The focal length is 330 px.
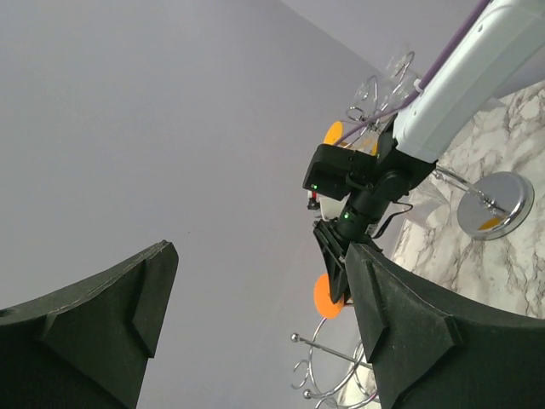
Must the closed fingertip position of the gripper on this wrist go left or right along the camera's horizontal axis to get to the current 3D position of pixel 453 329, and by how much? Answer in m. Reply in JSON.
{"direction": "right", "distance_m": 0.041}

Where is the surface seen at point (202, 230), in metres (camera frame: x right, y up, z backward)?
(-0.162, -0.048, -0.739)

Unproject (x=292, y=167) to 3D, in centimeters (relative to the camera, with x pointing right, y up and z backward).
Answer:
(4.2, 10.2, -82.6)

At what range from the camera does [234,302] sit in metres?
0.750

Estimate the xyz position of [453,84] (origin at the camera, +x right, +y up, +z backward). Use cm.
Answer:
(16.8, 11.7, -31.2)

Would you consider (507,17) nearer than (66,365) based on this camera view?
No

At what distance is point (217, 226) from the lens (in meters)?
0.752

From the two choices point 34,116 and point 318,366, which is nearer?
point 34,116

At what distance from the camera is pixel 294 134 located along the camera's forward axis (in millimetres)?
834

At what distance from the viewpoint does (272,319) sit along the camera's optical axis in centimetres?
77.6

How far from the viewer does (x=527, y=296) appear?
1.738 ft

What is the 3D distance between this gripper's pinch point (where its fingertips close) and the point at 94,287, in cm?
7.2

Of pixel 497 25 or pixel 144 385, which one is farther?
pixel 144 385

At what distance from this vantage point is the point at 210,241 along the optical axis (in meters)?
0.744

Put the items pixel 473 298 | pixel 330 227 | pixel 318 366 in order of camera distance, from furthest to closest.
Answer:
pixel 318 366
pixel 473 298
pixel 330 227

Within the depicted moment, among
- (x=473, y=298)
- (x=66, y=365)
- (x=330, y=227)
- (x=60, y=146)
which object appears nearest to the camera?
(x=66, y=365)

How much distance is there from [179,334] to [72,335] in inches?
27.15

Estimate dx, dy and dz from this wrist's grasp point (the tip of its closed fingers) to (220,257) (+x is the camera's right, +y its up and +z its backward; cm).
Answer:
(-11.5, -9.1, -59.9)

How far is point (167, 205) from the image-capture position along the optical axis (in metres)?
0.717

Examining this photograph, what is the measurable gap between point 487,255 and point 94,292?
27.84 inches

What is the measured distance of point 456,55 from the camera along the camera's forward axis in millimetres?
300

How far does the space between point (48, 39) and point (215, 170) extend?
42.1 cm

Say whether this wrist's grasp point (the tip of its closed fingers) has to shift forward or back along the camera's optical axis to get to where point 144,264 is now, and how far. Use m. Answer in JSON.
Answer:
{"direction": "back", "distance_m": 0.035}

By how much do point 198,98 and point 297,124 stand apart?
248mm

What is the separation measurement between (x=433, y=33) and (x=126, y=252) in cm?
83.3

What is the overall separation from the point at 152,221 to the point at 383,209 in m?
0.477

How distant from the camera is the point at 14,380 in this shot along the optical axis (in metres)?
0.061
